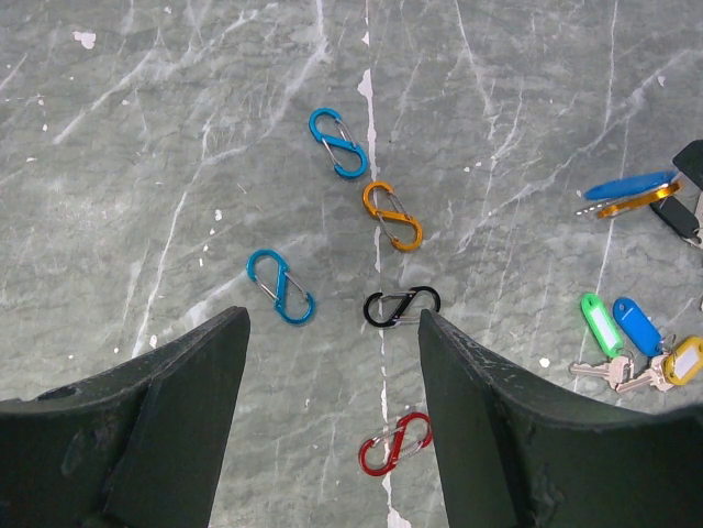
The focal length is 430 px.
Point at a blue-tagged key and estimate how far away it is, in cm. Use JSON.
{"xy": [628, 316], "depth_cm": 31.3}
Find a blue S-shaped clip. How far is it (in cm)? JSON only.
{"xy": [345, 142], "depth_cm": 28.2}
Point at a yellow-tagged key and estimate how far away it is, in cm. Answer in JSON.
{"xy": [679, 367], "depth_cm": 31.3}
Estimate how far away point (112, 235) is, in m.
0.25
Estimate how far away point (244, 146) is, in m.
0.27
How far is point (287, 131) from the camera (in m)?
0.28
